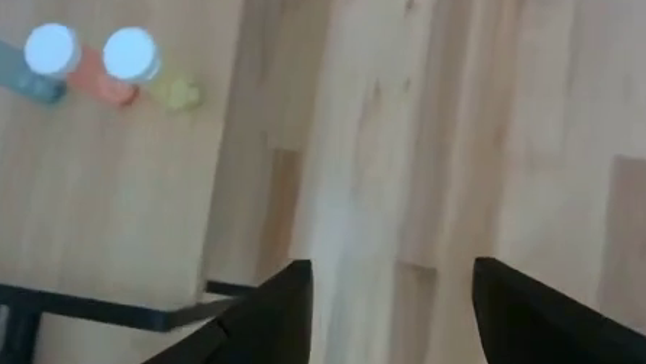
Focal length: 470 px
Give the straight-line distance between the shelf board near column 84, row 182 and the tool tip. A rough figure will do. 10 inches
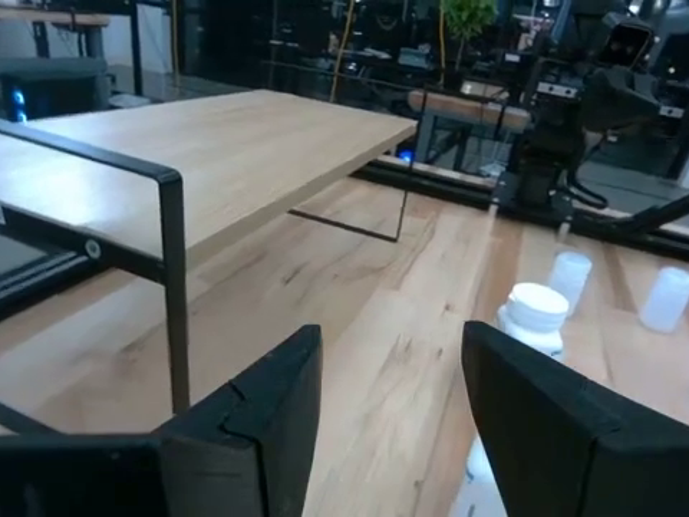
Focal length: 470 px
Give the straight-line distance between the bottles near column 538, row 308 and the tool tip. A rough figure will do. 9 inches
